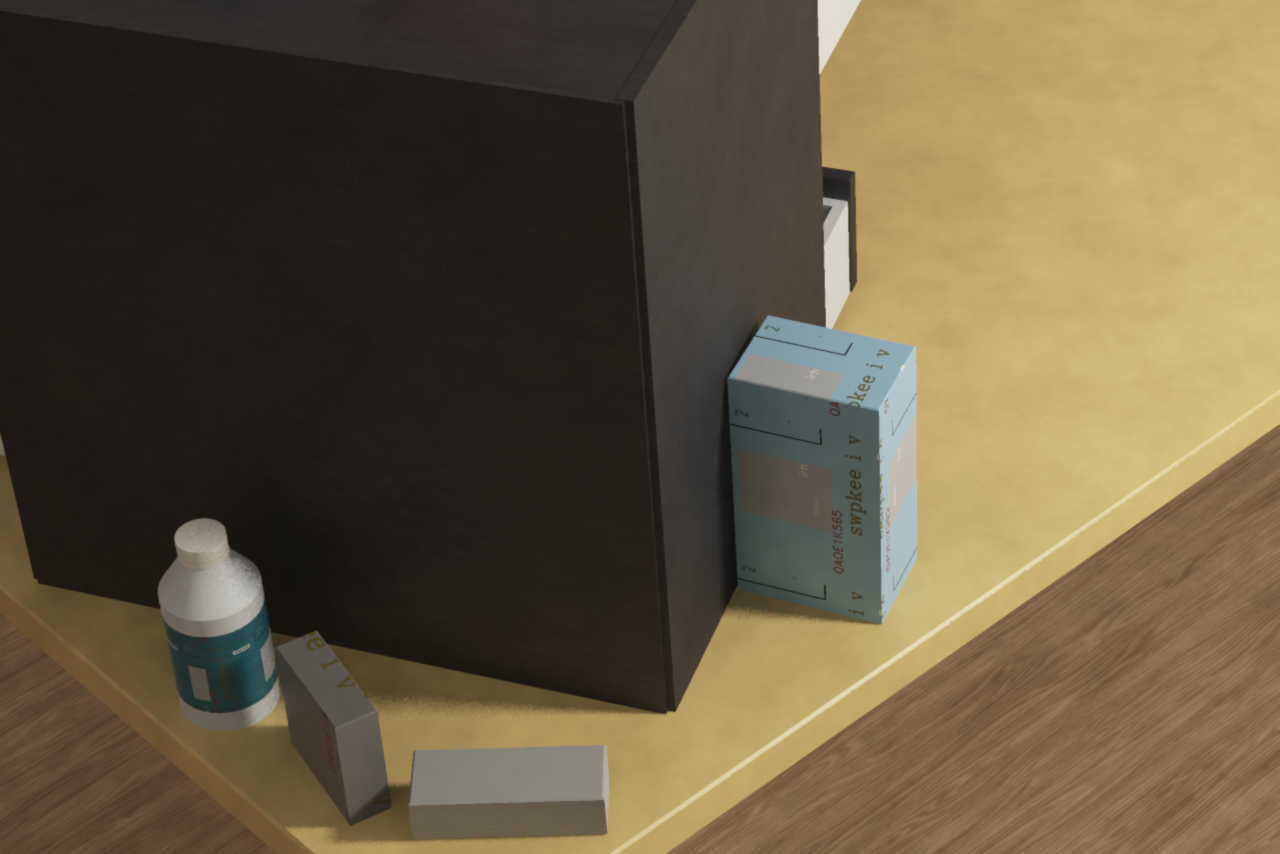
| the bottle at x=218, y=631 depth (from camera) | 1.90 m. |
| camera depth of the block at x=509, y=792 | 1.86 m. |
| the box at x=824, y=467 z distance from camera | 1.93 m. |
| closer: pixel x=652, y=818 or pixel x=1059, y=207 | Pixel x=652, y=818. |
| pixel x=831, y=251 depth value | 2.17 m. |
